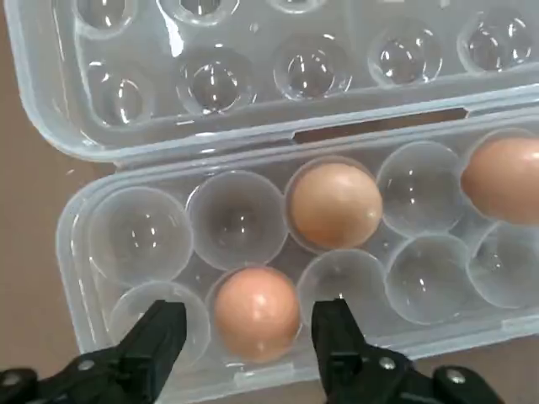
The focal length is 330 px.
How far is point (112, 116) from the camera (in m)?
0.155
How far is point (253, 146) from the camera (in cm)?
14.8
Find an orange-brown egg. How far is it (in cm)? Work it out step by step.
Location: (500, 177)
Endpoints: (499, 139), (499, 219)
Apparent size = 219 - 139 = 80 px
Actual size ≈ 4.0 cm
Depth = focal length · actual size / apparent size = 330 · 4.0 / 80 = 16.5 cm
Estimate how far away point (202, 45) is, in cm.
15.6
